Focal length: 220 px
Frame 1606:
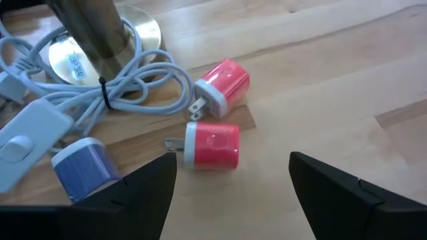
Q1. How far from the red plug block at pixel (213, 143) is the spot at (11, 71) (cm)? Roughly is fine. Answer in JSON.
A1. {"value_cm": 17}

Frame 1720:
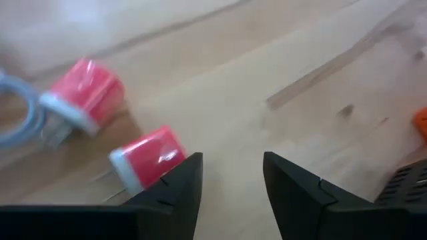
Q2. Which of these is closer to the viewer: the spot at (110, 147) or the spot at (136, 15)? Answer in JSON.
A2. {"value": "spot at (110, 147)"}

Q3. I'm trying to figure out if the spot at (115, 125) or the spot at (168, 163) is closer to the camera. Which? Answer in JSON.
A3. {"value": "spot at (168, 163)"}

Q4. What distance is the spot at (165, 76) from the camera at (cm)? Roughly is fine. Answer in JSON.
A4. {"value_cm": 16}

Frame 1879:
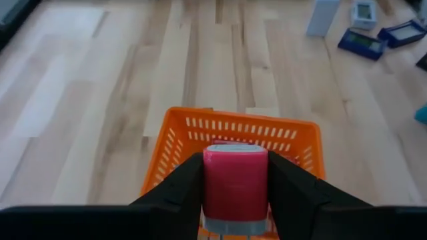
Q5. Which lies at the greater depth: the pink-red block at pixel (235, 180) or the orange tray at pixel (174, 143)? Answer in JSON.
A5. {"value": "orange tray"}

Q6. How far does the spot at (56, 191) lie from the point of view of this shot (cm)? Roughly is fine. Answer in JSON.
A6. {"value_cm": 24}

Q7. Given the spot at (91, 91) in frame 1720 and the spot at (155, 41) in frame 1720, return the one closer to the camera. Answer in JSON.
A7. {"value": "spot at (91, 91) in frame 1720"}

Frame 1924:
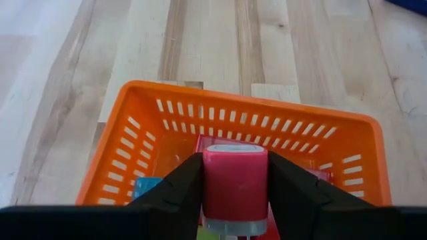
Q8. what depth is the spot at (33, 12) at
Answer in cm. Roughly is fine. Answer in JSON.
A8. {"value_cm": 24}

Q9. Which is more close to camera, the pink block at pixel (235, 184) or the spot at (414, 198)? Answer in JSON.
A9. {"value": "pink block at pixel (235, 184)"}

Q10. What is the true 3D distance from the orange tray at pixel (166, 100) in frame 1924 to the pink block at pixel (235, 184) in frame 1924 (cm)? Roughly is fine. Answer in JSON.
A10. {"value_cm": 7}

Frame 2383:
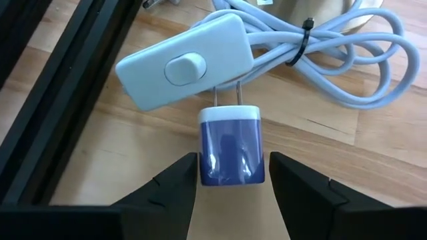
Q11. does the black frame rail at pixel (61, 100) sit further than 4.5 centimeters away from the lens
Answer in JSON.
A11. {"value": true}

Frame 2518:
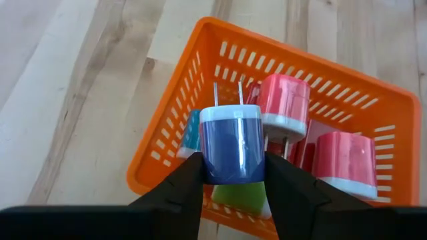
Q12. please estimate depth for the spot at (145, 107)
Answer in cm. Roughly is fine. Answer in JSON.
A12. {"value_cm": 17}

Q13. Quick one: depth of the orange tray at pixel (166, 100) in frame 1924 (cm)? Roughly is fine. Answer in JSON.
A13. {"value_cm": 14}

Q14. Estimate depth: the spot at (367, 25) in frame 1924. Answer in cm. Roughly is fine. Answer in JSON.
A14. {"value_cm": 23}

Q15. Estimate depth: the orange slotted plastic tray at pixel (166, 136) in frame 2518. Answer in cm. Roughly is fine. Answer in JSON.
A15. {"value_cm": 13}

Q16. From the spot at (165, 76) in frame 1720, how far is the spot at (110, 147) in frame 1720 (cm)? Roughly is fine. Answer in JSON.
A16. {"value_cm": 6}

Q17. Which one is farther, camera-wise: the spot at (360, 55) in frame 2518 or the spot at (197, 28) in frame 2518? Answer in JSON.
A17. {"value": "spot at (360, 55) in frame 2518"}

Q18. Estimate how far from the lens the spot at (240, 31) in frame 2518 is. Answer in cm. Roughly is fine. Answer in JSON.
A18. {"value_cm": 14}

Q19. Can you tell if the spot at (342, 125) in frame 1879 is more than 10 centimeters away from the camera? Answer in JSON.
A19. {"value": true}

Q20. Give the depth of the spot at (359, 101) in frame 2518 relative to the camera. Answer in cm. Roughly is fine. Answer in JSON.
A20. {"value_cm": 15}

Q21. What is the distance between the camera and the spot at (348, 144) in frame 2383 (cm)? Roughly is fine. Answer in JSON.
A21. {"value_cm": 12}

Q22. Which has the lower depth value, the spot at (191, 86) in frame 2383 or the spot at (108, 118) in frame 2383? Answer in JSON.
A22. {"value": "spot at (191, 86) in frame 2383"}

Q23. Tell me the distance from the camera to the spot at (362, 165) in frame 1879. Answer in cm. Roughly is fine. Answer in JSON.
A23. {"value_cm": 24}

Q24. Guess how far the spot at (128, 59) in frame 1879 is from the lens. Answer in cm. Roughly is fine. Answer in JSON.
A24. {"value_cm": 35}

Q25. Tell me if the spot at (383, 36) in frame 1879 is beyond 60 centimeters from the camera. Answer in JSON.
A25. {"value": false}

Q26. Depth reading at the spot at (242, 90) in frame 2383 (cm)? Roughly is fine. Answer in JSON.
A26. {"value_cm": 13}

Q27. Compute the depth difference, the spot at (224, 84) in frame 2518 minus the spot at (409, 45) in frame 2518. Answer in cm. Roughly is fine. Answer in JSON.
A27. {"value_cm": -5}

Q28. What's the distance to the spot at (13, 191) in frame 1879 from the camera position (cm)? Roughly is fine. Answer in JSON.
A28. {"value_cm": 24}

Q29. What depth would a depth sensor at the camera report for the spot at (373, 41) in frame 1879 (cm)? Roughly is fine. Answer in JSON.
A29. {"value_cm": 33}

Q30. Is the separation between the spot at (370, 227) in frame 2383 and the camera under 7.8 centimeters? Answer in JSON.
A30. {"value": true}

